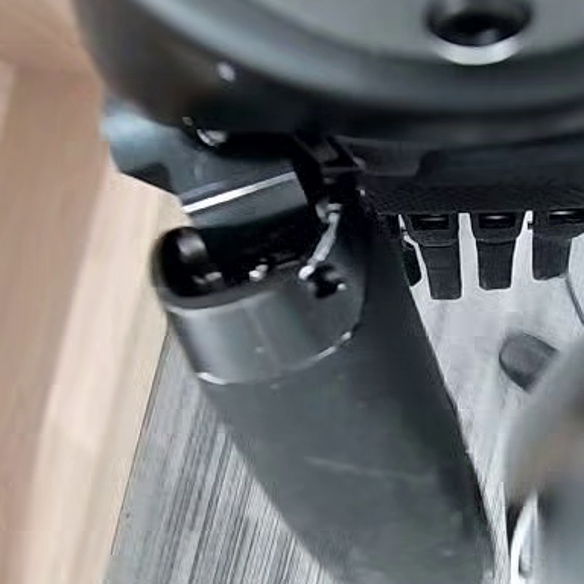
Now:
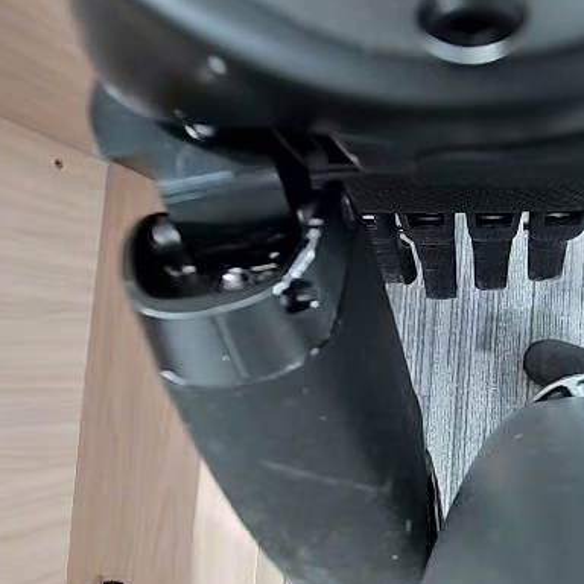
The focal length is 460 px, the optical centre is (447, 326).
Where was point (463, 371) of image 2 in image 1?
hidden
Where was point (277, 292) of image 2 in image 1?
moved
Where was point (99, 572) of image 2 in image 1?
out of view
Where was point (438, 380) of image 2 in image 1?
hidden
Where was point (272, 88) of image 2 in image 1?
on the gripper
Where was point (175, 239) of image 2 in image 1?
on the gripper
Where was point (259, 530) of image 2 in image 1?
on the gripper
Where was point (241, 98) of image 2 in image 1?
on the gripper
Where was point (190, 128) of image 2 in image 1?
on the gripper
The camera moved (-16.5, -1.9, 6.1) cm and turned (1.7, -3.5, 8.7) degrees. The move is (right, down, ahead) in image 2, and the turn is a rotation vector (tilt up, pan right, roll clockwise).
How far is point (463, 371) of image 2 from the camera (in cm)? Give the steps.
Match in image 1: hidden, so can't triangulate
Estimated depth ≈ 60.0 cm
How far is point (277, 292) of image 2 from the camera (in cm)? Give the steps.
Match in image 1: it moved, so can't triangulate
Estimated depth ≈ 5.7 cm
